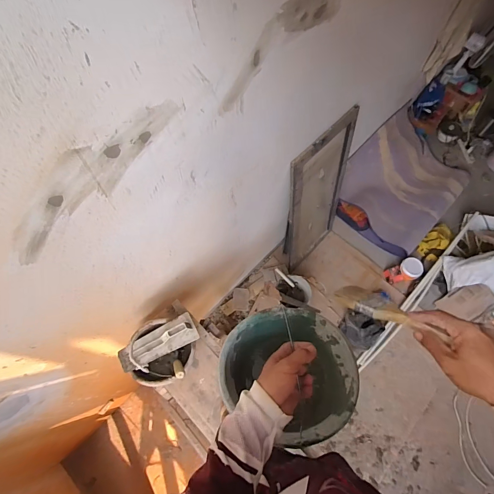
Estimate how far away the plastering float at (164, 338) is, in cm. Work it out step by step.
Edges: (120, 363), (194, 324)
Real size across the line of sight ≈ 32.0 cm
Apparent size = √((194 - 120)² + (363 - 324)²) = 84 px
Focal length ≈ 320 px
Depth = focal length · real size / apparent size = 320 · 32.0 / 84 = 121.9 cm
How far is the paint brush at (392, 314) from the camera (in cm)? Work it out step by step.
Edges: (339, 291), (451, 339)
Real size across the line of sight ≈ 18.3 cm
Apparent size = √((451 - 339)² + (339 - 291)²) = 122 px
Depth = focal length · real size / apparent size = 320 · 18.3 / 122 = 48.0 cm
